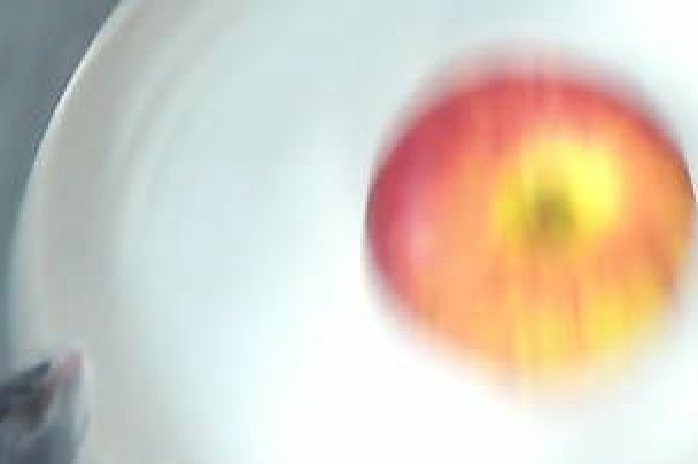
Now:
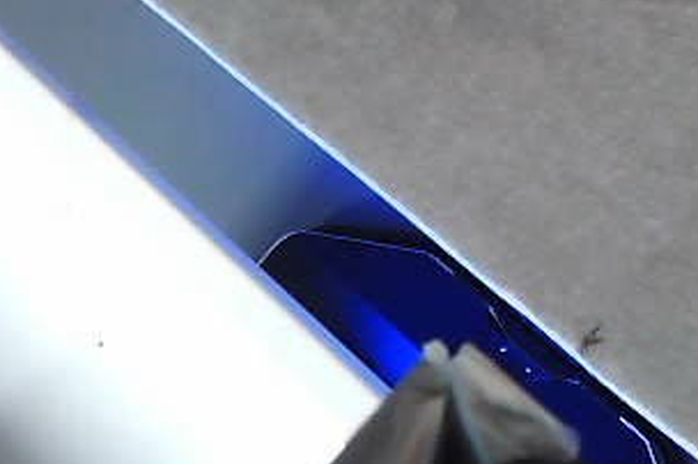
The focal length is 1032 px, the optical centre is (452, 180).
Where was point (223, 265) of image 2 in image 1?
out of view
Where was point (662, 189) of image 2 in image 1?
out of view
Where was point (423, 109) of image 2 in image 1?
out of view
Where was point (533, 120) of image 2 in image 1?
out of view
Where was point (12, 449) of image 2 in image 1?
out of view
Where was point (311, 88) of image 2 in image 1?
out of view
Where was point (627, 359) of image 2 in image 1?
out of view
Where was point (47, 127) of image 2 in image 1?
out of view
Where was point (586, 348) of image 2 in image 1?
out of view
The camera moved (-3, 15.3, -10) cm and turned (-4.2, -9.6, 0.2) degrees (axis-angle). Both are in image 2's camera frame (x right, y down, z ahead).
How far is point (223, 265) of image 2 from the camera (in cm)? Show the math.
In image 1: out of view, so can't triangulate
Depth by eye ≈ 38.4 cm
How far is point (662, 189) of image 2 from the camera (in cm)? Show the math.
In image 1: out of view, so can't triangulate
Depth by eye ≈ 33.6 cm
